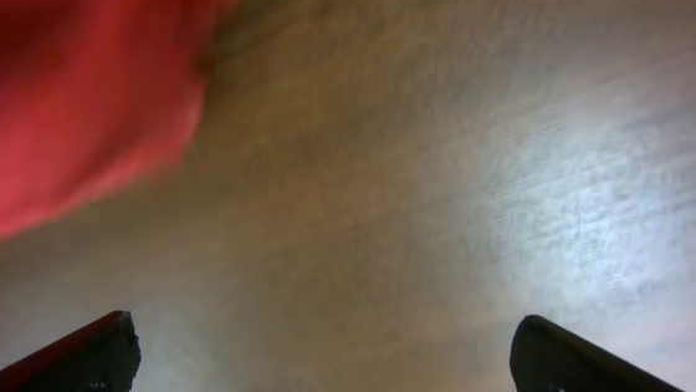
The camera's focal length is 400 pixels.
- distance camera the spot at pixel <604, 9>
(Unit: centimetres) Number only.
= 17.5
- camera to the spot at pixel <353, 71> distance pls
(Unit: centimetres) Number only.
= 18.3
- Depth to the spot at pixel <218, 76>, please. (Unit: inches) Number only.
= 7.2
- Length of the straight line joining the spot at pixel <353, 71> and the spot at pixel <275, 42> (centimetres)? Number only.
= 3.7
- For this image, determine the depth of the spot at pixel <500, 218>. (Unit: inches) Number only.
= 8.3
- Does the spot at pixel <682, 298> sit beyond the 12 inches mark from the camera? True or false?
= False
